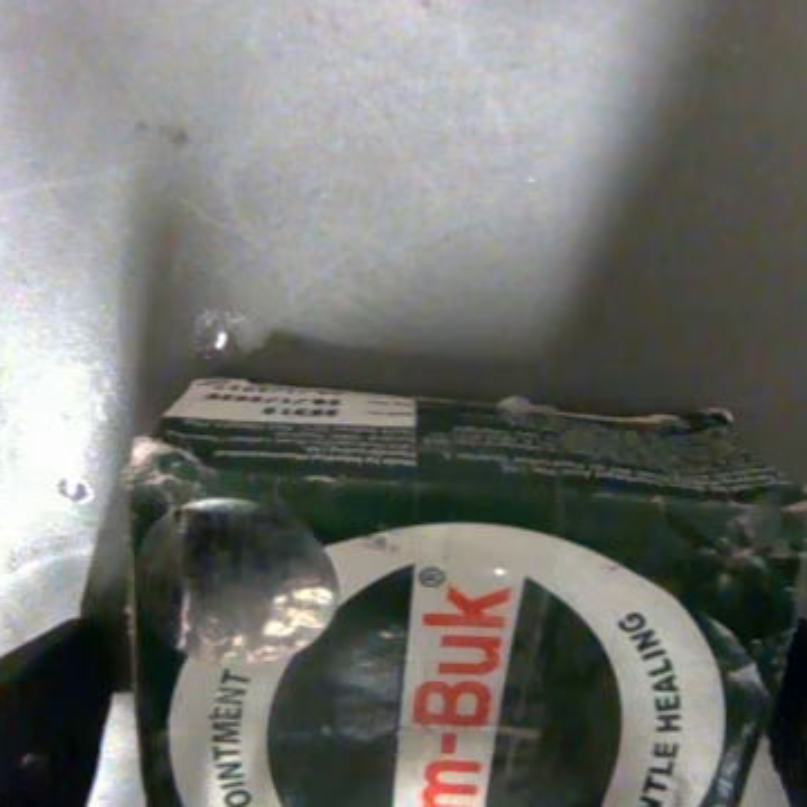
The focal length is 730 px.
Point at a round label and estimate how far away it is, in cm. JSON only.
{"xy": [503, 682], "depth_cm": 6.9}
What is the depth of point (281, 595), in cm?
6.6
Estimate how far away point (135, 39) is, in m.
0.072
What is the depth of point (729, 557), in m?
0.065
